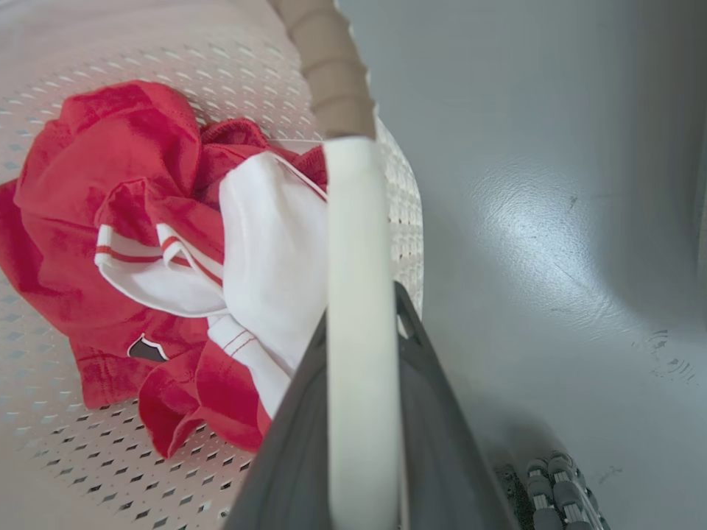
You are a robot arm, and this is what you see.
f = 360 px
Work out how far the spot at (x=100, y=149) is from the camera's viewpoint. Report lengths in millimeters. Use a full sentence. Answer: In this image, the depth of the spot at (x=100, y=149) is roughly 161 millimeters.
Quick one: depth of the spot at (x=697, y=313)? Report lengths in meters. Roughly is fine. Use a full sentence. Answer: The distance from the camera to the spot at (x=697, y=313) is 0.28 meters.
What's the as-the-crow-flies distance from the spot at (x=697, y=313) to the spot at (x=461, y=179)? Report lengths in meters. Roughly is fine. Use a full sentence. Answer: Taking depth into account, the spot at (x=697, y=313) and the spot at (x=461, y=179) are 0.22 meters apart.
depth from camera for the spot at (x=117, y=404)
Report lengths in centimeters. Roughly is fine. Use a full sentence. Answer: The distance between the lens and the spot at (x=117, y=404) is 23 centimeters.
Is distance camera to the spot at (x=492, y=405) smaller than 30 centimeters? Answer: no
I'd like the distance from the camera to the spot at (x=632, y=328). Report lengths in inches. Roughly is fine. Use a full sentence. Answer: The distance between the lens and the spot at (x=632, y=328) is 12 inches.
